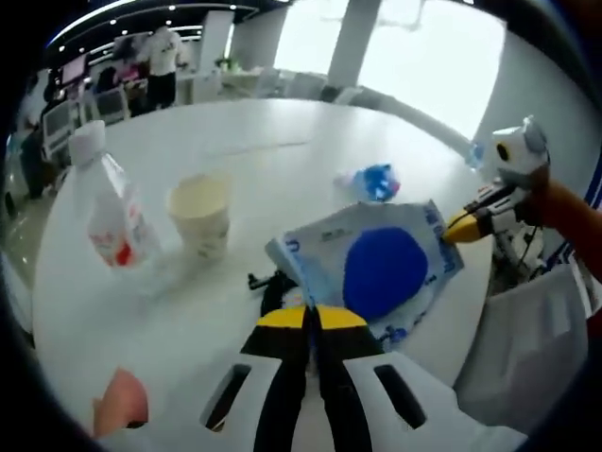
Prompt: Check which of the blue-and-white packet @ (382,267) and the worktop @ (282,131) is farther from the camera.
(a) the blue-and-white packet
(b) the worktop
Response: b

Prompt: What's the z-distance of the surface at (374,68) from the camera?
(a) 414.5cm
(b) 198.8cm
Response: b

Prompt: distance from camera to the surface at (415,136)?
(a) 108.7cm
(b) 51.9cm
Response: a

